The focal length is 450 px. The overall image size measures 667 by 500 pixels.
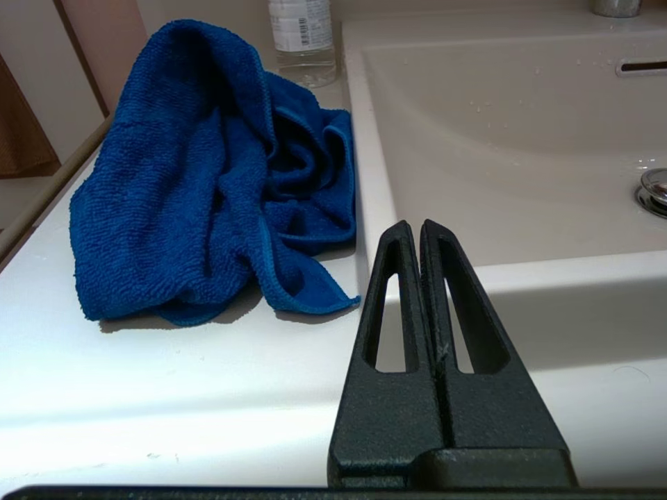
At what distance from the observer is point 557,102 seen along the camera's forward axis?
17.80 inches

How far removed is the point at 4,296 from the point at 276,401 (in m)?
0.177

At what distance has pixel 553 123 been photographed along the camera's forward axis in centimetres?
45.9

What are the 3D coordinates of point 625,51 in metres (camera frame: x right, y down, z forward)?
(0.294, -0.201, 0.428)

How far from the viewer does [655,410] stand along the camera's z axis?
6.80 inches

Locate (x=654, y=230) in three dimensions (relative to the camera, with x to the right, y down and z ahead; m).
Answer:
(0.276, -0.017, 0.362)

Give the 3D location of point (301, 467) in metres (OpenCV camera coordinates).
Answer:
(-0.012, 0.081, 0.168)

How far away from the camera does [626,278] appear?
6.52 inches

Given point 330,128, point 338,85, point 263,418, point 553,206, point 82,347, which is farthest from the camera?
point 338,85

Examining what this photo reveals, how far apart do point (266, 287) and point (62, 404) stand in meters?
0.101

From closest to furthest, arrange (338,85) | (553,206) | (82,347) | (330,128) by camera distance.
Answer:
(82,347) → (330,128) → (553,206) → (338,85)

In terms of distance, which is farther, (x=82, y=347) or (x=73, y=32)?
(x=73, y=32)

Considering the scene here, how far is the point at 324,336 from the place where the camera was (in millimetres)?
222

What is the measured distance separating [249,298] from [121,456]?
3.66 inches

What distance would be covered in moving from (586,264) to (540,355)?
0.145 ft

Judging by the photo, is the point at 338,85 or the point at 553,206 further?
the point at 338,85

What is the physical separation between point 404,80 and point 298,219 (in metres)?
0.251

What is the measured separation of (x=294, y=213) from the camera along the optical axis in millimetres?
273

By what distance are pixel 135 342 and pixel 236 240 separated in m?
0.071

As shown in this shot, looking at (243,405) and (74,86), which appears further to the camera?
(74,86)

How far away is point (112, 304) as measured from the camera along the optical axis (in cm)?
22.3

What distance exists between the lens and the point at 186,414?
0.649ft

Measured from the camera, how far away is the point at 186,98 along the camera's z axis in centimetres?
27.4
